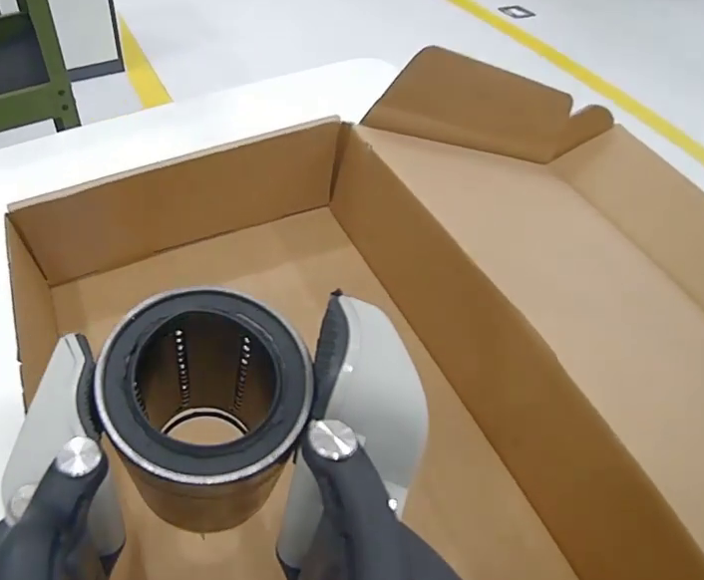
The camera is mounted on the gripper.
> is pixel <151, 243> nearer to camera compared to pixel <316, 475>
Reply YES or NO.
NO
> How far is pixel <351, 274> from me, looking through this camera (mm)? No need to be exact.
308mm
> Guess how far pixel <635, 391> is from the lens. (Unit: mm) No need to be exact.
218mm
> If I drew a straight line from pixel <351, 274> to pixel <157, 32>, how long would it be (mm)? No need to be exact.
1854mm
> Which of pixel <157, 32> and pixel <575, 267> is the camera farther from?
pixel <157, 32>
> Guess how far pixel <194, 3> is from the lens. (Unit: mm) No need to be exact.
1870mm
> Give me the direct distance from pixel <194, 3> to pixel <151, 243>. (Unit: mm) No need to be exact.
1998mm
